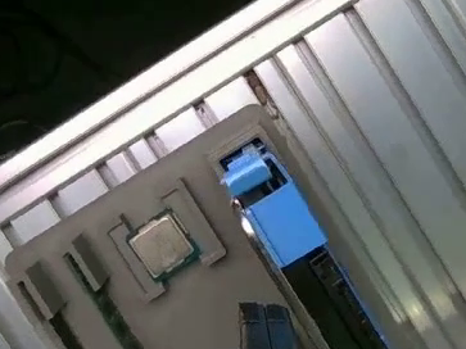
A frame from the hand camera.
Estimate the distance between the camera and the processor chip located at x=162, y=244. (Unit: mm)
329 mm
Not the length, the width: how wide is the processor chip located at x=162, y=244? (Unit: mm)
34 mm
